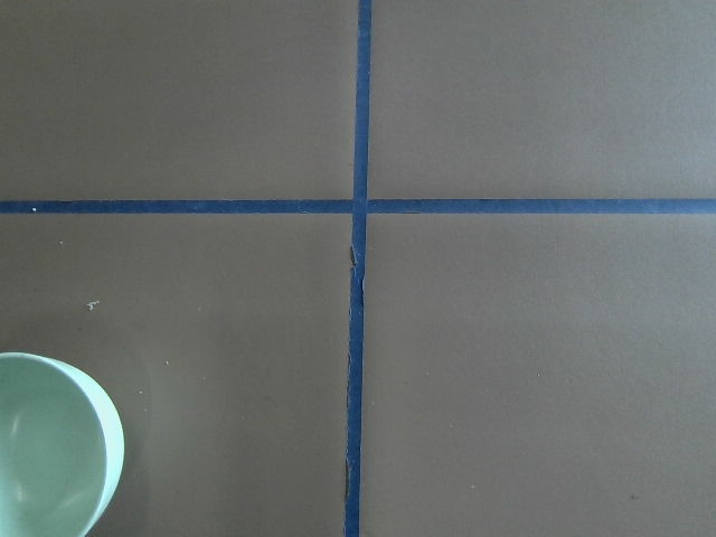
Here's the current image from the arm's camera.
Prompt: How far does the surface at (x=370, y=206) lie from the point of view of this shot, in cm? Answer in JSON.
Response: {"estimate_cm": 37.3}

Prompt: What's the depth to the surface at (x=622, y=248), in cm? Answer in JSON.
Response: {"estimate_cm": 35.3}

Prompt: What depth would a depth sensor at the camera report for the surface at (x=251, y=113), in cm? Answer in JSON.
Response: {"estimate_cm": 38.8}

